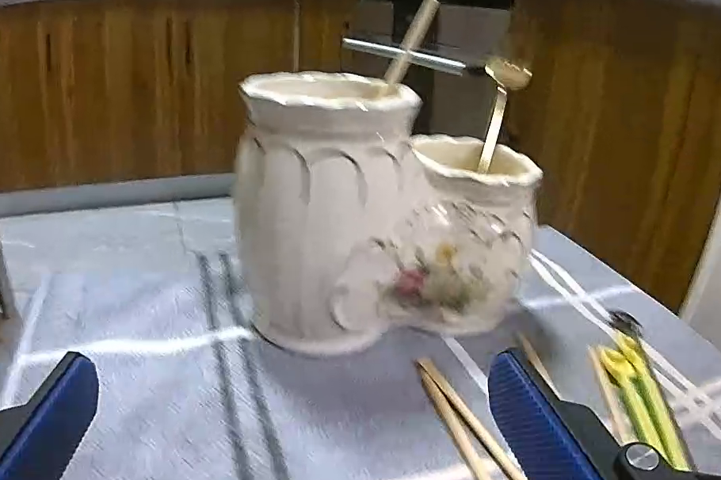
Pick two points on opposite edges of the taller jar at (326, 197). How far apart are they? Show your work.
Actual size ≈ 15.2 cm
Endpoints: (316, 354), (335, 73)
Apparent size = √((335 - 316)² + (354 - 73)²) = 282 px
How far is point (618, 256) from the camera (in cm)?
50.0
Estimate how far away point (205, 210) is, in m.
1.668
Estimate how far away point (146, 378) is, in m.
0.225
